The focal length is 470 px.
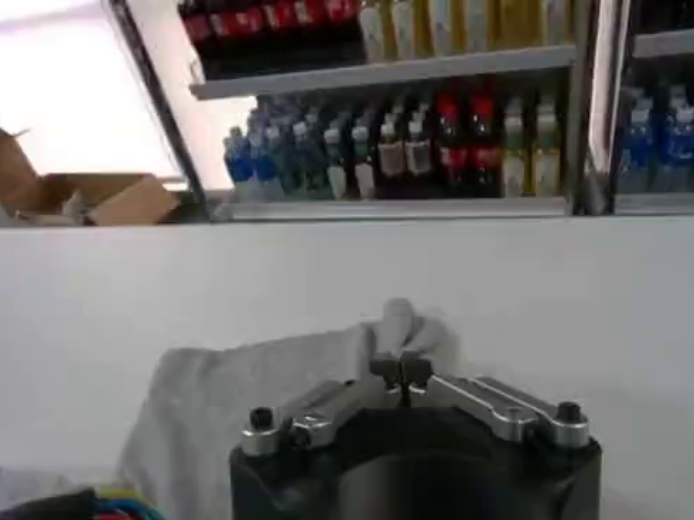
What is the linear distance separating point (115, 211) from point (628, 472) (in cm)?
209.6

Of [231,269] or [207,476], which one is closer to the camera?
[207,476]

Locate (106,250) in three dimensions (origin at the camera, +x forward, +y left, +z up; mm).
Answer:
(391, 191, 7)

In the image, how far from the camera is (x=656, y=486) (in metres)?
0.151

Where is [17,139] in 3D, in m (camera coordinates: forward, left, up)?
(2.407, 1.589, 0.583)

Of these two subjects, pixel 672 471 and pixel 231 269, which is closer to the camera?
pixel 672 471

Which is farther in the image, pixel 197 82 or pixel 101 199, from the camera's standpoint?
pixel 101 199

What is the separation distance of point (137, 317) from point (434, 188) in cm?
92.0

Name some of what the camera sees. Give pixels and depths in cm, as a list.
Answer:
- grey cloth (396, 328): 24.4 cm
- shirt (235, 403): 23.0 cm

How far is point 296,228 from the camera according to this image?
35.3 centimetres

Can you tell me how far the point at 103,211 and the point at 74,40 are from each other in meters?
0.701

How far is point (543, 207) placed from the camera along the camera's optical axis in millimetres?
1024

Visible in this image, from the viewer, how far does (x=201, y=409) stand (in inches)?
9.10

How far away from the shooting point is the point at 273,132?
1.200m

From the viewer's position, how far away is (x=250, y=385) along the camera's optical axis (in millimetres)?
238

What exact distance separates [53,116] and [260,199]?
1.522 m

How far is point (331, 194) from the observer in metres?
1.254

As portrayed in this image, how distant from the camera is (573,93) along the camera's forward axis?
0.878 m
